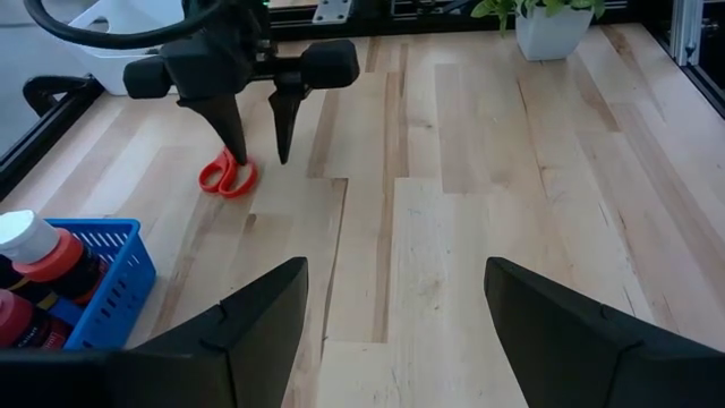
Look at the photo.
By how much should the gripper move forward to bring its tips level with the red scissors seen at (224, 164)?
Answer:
267 mm ahead.
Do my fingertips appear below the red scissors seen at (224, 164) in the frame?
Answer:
Yes.
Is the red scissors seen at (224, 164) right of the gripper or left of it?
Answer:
Left, I think.
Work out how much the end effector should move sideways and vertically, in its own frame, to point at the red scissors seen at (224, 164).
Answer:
Go 154 mm to the left and 31 mm down.
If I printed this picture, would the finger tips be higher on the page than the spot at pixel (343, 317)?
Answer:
Yes.
